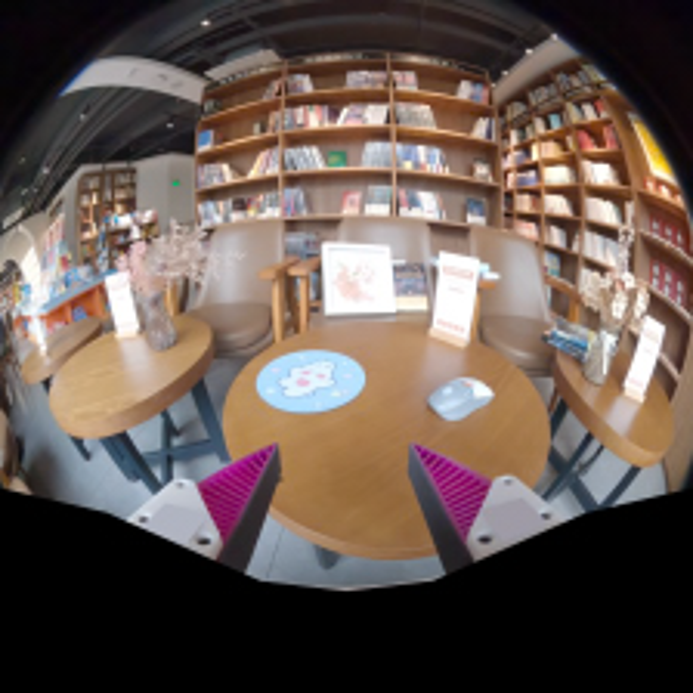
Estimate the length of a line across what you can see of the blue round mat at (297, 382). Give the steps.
Physical size ≈ 19.6 cm
Opposite edges: (258, 382), (363, 382)
Size in the image = 363 − 258 = 105 px
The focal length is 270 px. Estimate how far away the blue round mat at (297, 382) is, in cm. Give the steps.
Distance from the camera = focal length × physical size ÷ size in the image = 270 × 19.6 ÷ 105 = 50.4 cm
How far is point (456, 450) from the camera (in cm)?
34.1
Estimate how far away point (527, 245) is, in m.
1.10
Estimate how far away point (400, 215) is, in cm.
184.1
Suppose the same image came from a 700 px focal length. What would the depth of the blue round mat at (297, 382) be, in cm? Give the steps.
Distance from the camera = focal length × physical size ÷ size in the image = 700 × 19.6 ÷ 105 = 130.7 cm
